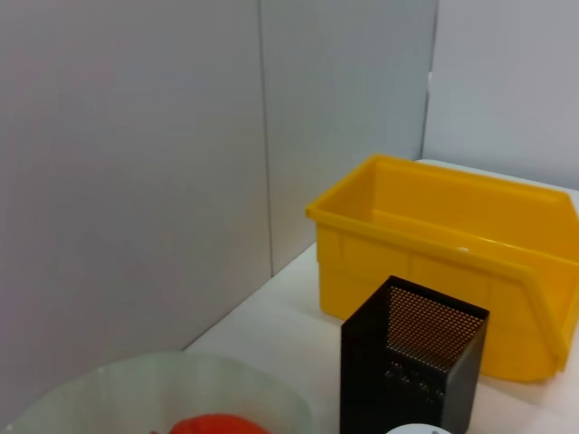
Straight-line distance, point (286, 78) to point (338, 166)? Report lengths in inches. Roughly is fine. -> 6 in.
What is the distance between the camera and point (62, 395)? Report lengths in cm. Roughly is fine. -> 38 cm.
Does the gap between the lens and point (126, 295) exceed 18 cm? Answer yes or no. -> Yes.
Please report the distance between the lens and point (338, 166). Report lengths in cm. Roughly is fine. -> 64 cm.
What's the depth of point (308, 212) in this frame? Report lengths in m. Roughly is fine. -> 0.47 m.
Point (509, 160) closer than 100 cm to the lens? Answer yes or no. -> Yes.
